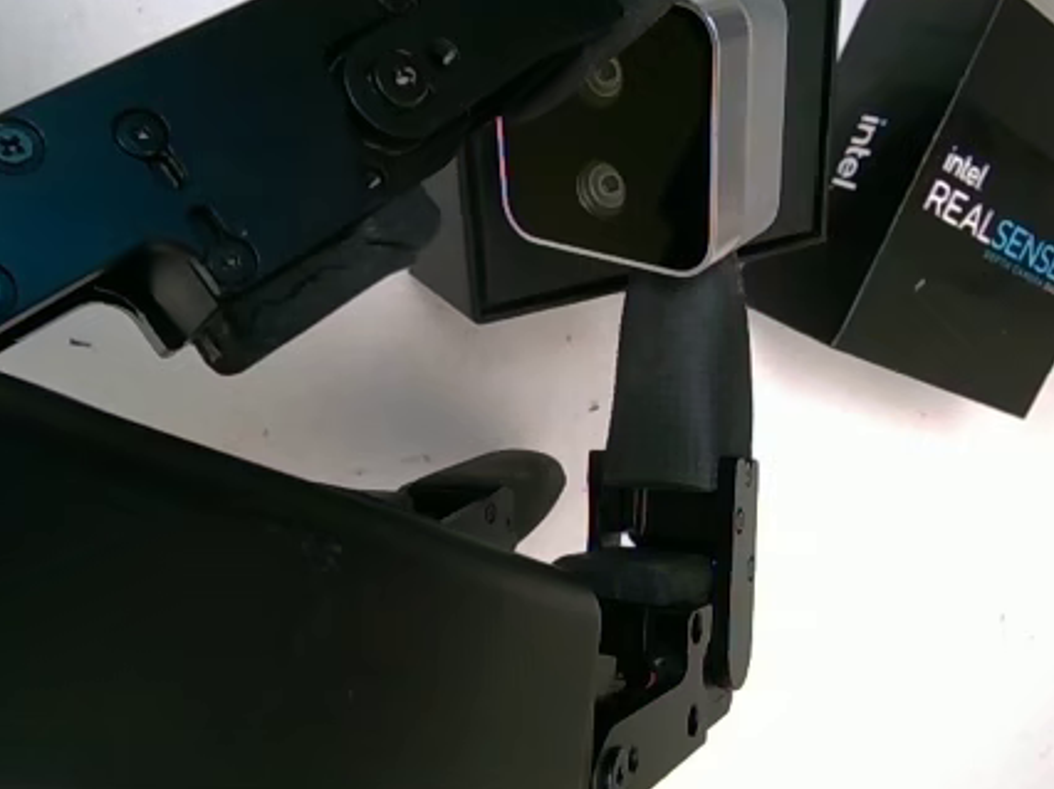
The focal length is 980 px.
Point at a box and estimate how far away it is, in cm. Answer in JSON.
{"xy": [998, 159], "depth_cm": 24.0}
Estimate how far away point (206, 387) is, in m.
0.203
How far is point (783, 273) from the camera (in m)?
0.252
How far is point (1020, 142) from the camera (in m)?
0.242
